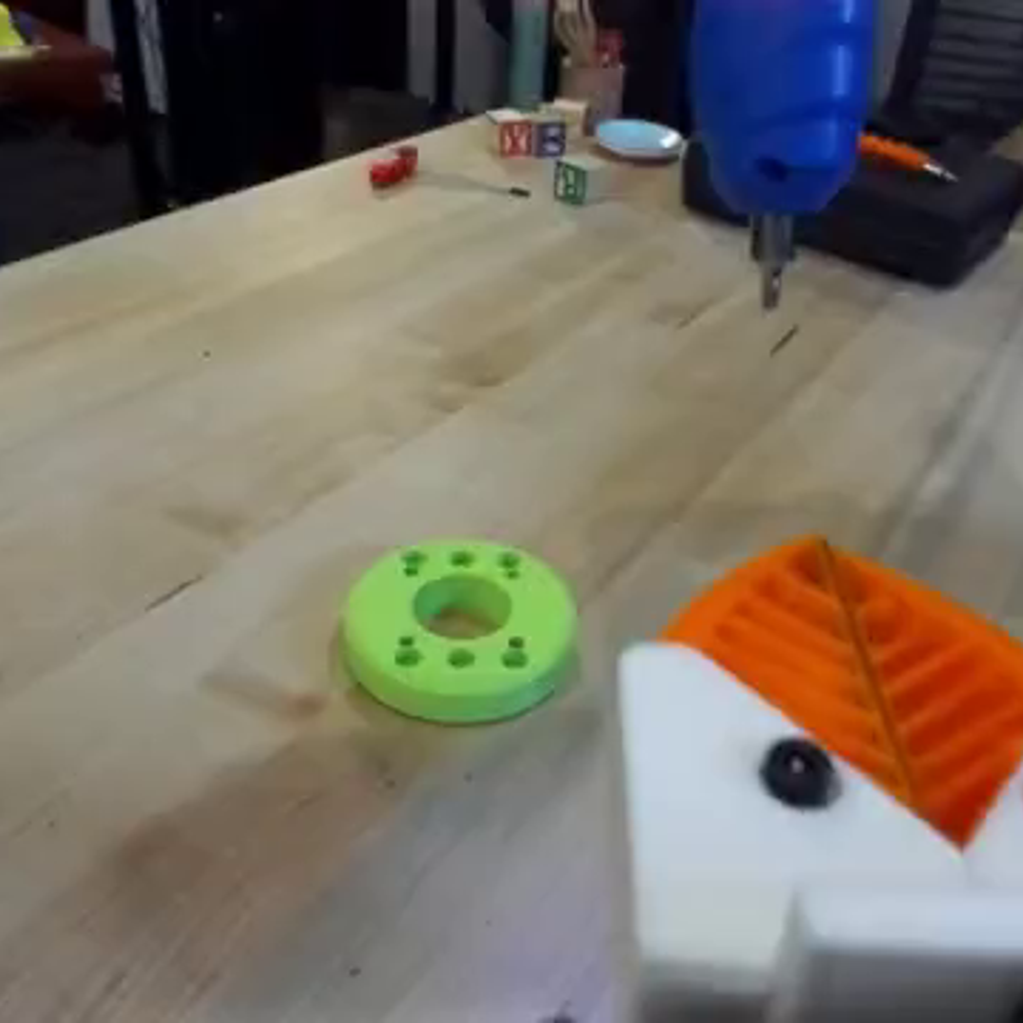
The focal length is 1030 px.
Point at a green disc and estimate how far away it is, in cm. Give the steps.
Pixel: (458, 609)
Edge pixels: (342, 632), (575, 632)
Span in pixels = 575 - 342 = 233 px
Real span ≈ 8.7 cm
Distance from the camera = focal length * real span / span in pixels = 1030 * 8.7 / 233 = 38.5 cm
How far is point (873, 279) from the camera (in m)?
0.760
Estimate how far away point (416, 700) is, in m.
0.370
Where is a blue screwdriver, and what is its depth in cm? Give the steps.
Pixel: (782, 52)
Edge pixels: (708, 154), (856, 154)
Span in pixels = 856 - 708 = 148 px
Real span ≈ 3.6 cm
Distance from the camera = focal length * real span / span in pixels = 1030 * 3.6 / 148 = 25.1 cm
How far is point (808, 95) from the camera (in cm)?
23.7
